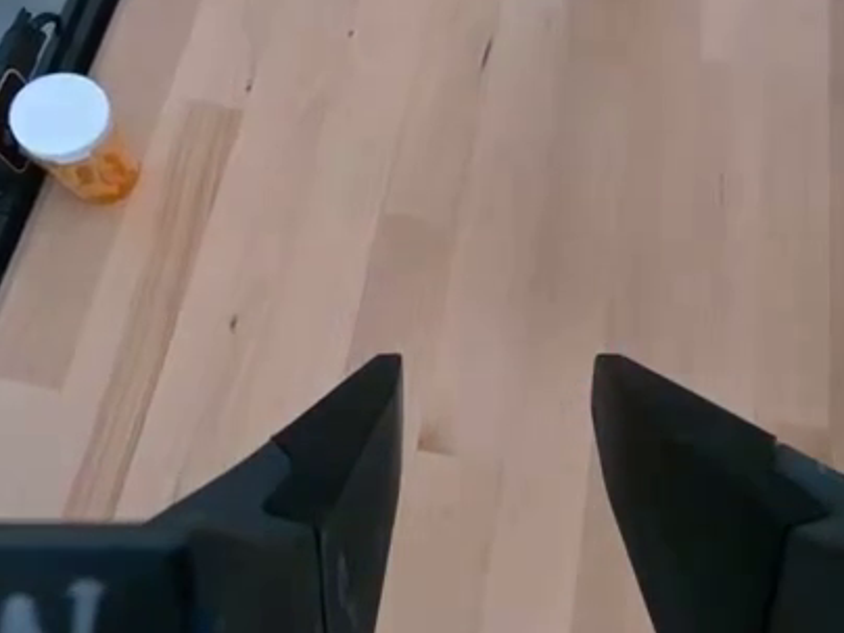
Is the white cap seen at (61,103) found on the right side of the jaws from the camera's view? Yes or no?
No
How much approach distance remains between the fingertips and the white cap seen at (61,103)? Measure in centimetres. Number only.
24.0
